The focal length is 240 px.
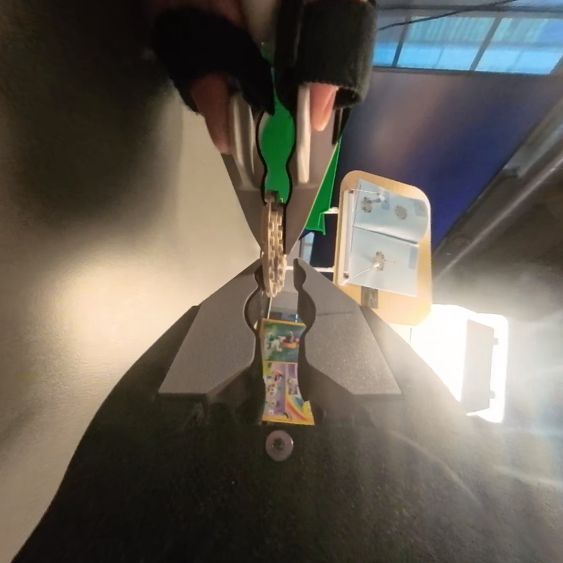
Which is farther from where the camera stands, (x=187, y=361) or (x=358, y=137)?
(x=358, y=137)

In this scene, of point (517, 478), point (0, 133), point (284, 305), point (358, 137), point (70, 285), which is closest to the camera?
point (0, 133)

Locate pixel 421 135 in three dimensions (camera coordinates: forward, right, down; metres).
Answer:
(1.224, 0.727, -0.754)

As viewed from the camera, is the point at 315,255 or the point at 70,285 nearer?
the point at 70,285

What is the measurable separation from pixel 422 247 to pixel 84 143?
60.9cm

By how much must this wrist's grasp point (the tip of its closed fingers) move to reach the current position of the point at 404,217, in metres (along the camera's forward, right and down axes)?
(0.378, 0.277, -0.131)

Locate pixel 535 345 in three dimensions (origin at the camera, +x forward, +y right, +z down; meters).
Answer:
(1.900, 2.041, 0.513)

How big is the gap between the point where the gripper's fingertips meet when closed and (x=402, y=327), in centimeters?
69.3

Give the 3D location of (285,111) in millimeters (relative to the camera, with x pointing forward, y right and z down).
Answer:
(246, 4, -177)

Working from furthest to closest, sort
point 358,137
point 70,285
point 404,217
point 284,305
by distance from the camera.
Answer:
point 358,137 → point 284,305 → point 404,217 → point 70,285

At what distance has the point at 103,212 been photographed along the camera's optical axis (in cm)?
8.9

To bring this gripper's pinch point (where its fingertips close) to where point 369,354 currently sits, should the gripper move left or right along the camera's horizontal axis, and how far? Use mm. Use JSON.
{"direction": "right", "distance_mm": 28}

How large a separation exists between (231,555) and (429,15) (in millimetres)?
3018

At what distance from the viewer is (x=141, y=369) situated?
0.232 feet

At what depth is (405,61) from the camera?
210.0 centimetres

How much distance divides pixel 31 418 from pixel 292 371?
43.3 cm

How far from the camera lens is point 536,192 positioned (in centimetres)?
210.8

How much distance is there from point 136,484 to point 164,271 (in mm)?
107

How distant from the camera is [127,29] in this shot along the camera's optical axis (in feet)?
0.299

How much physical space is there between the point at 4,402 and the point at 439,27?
308.2 centimetres

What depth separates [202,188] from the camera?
17.0 centimetres

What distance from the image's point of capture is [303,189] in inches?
5.02

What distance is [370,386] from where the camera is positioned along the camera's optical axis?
0.066 meters

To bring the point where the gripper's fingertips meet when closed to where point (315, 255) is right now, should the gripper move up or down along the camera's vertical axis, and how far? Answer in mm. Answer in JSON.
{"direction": "up", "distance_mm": 221}

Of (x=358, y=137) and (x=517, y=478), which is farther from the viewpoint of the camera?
(x=517, y=478)

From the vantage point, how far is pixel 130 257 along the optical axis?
10.6 centimetres
